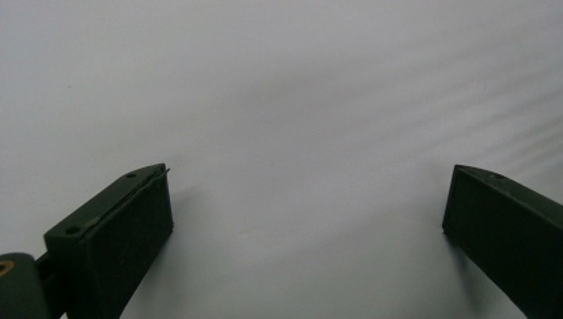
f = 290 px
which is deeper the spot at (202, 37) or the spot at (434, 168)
spot at (202, 37)
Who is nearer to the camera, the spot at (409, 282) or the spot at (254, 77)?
spot at (409, 282)
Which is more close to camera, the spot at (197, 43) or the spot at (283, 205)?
spot at (283, 205)
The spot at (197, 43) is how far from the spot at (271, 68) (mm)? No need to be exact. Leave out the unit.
39
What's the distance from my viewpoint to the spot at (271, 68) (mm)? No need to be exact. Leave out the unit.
129
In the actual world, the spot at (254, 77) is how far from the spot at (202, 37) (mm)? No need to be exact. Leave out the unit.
36
